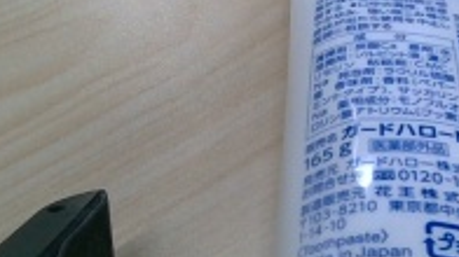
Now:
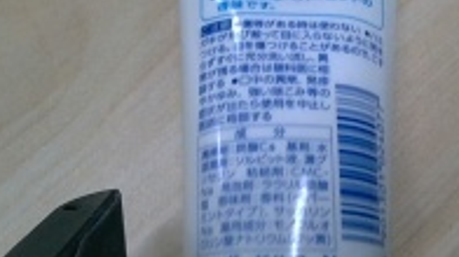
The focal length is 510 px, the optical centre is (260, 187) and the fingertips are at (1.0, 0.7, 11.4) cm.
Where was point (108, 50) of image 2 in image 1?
[215, 28]
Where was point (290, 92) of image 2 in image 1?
[409, 13]
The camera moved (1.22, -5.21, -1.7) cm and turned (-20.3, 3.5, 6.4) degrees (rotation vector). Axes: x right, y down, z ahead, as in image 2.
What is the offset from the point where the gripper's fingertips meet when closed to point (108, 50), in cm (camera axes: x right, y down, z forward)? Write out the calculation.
Match in image 1: (215, 28)
Lens distortion: small
Corrected for the turn = (215, 28) rotated by (20.3, -3.5, -6.4) degrees = (138, -198)
Shift in y = -198 - 50 = -248 px
Pixels from centre = -198 - 187 = -385 px
Depth = (focal length * move down - pixels from centre * move ahead) / shift = (510 * (-5.21) - (-385) * (-1.7)) / (-248) = (-2657.1 - 654.5) / (-248) = -3311.6 / (-248) = 13.4 cm
Right of the camera = (x - centre x) * depth / focal length = (108 - 260) * 13.4 / 510 = -4.0 cm
Down from the camera = (y - centre y) * depth / focal length = (50 - 187) * 13.4 / 510 = -3.6 cm
Offset = (right, down, depth) - fingertips = (-4.0, -3.6, 13.4) - (1.0, 0.7, 11.4) = (-5.0, -4.3, 2.0) cm
Between the fingers? no
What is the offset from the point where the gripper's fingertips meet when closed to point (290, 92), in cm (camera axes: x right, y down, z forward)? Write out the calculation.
Match in image 1: (409, 13)
Lens distortion: small
Corrected for the turn = (409, 13) rotated by (20.3, -3.5, -6.4) degrees = (369, -241)
Shift in y = -241 - 92 = -333 px
Pixels from centre = -241 - 187 = -428 px
Depth = (focal length * move down - pixels from centre * move ahead) / shift = (510 * (-5.21) - (-428) * (-1.7)) / (-333) = (-2657.1 - 727.6) / (-333) = -3384.7 / (-333) = 10.2 cm
Right of the camera = (x - centre x) * depth / focal length = (290 - 260) * 10.2 / 510 = 0.6 cm
Down from the camera = (y - centre y) * depth / focal length = (92 - 187) * 10.2 / 510 = -1.9 cm
Offset = (right, down, depth) - fingertips = (0.6, -1.9, 10.2) - (1.0, 0.7, 11.4) = (-0.4, -2.6, -1.2) cm
Between the fingers? no
